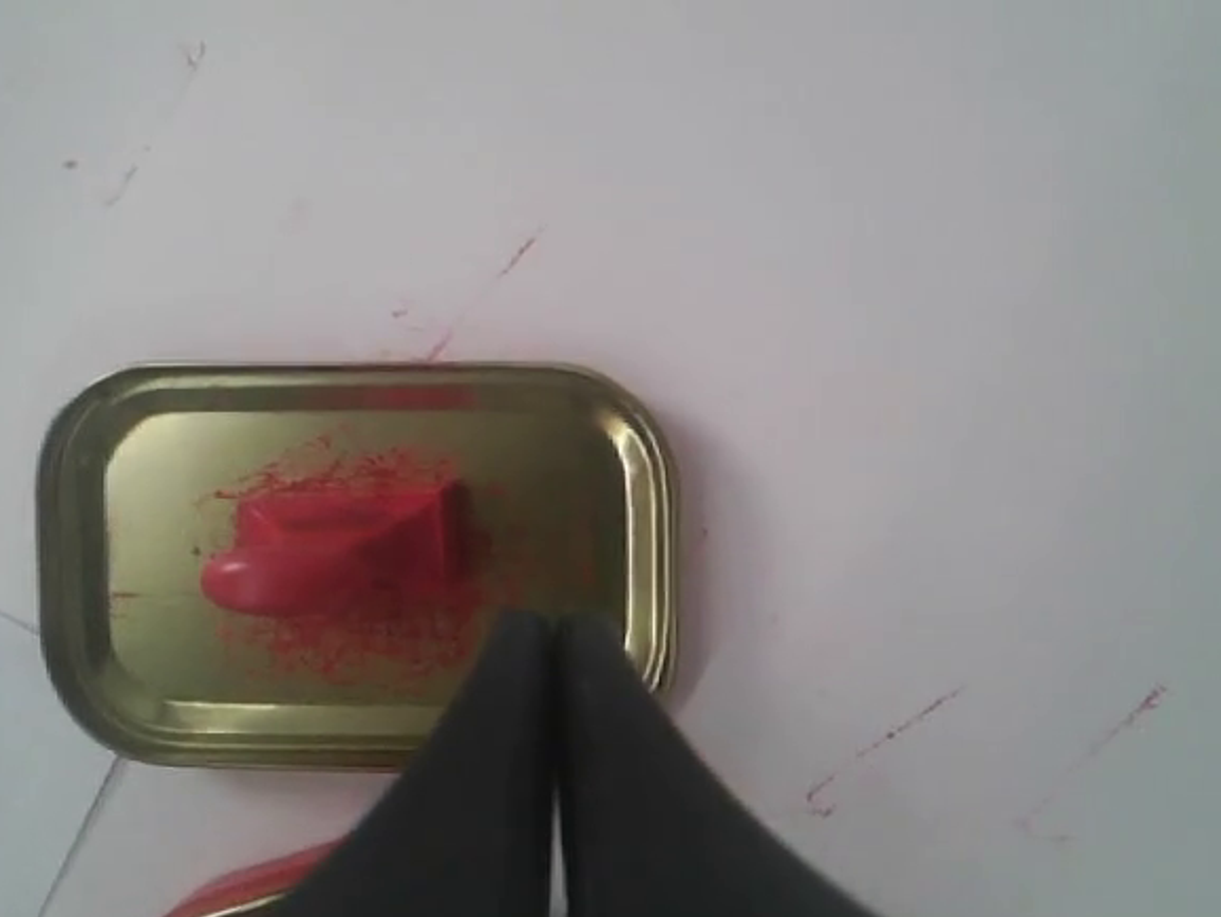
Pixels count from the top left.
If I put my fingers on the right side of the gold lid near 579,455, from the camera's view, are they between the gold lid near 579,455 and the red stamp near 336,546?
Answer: no
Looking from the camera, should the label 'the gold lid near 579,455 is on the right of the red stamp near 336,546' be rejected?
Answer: no
